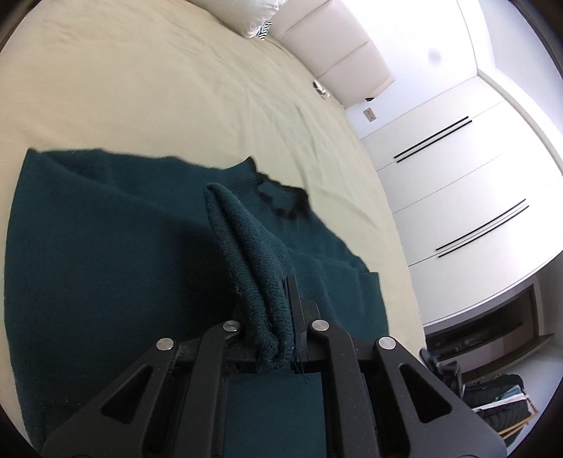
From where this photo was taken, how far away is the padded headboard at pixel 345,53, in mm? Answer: The distance between the lens and the padded headboard at pixel 345,53 is 1173 millimeters.
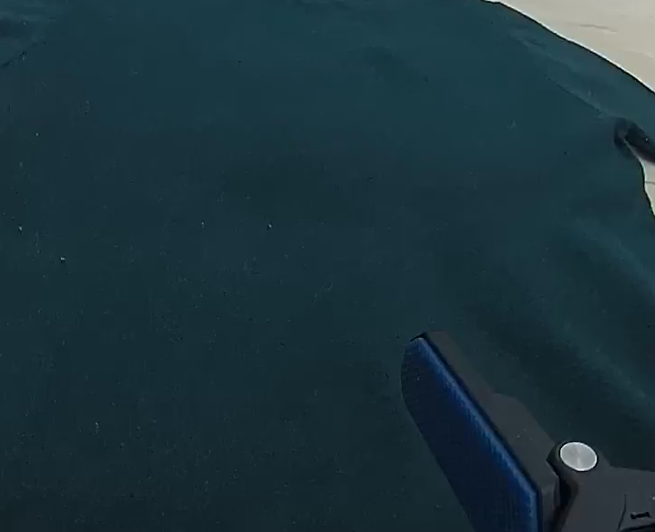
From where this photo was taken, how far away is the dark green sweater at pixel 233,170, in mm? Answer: The distance between the lens and the dark green sweater at pixel 233,170 is 329 millimeters.
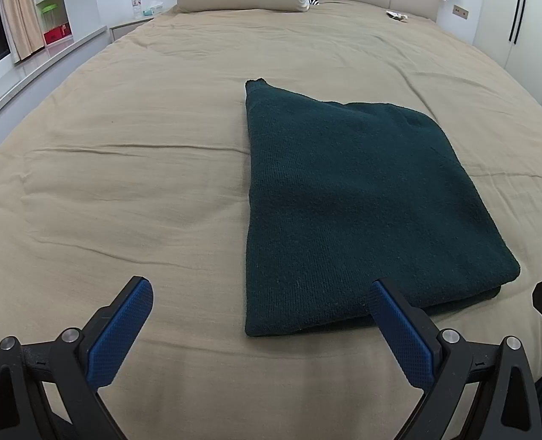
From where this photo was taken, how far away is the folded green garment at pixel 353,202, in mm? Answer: The distance between the lens and the folded green garment at pixel 353,202 is 181 millimeters.
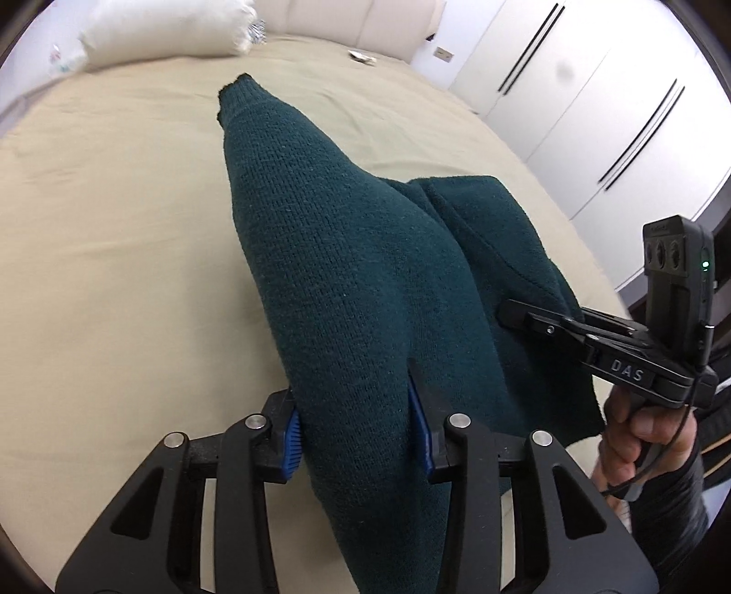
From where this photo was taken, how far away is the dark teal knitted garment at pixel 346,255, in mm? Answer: The distance between the lens and the dark teal knitted garment at pixel 346,255 is 95 millimeters.
